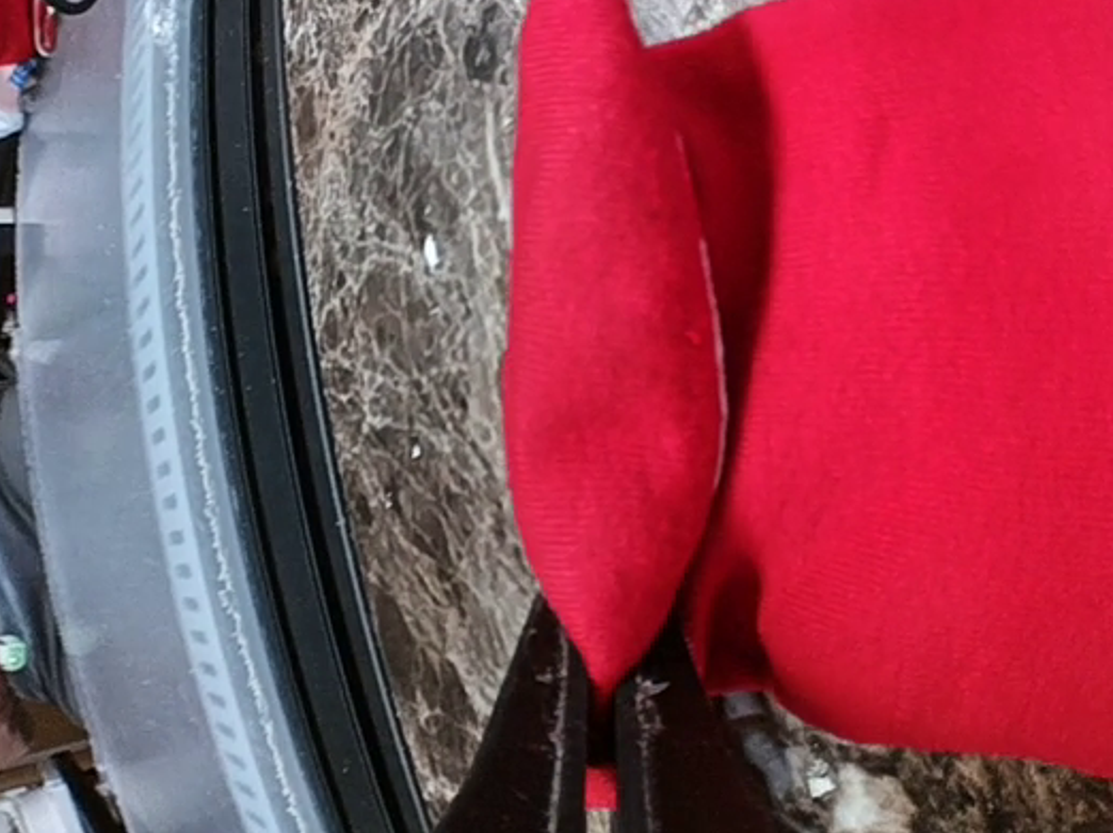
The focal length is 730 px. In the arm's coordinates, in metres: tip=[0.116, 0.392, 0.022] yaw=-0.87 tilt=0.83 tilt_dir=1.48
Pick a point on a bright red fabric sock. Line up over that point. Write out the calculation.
Bright red fabric sock: at (988, 203)
Where the gripper would land: (665, 598)
Error right in the picture ≈ 0.039 m
Error up in the picture ≈ 0.045 m
Picture right, in the arm's axes = (cos(yaw), sin(yaw)) = (cos(-0.87), sin(-0.87)) = (0.645, -0.764)
Picture up, in the arm's axes = (-sin(yaw), cos(yaw)) = (0.764, 0.645)
Move = error right × picture right + error up × picture up = 0.039 × (0.645, -0.764) + 0.045 × (0.764, 0.645) = (0.060, -0.001) m
New position = tip + move = (0.116, 0.392) + (0.060, -0.001) = (0.176, 0.391) m
Distance to move = √(0.060² + (-0.001)²) = 0.060 m
Lined up already (within 0.02 m)? 0.060 ≥ 0.02, so no
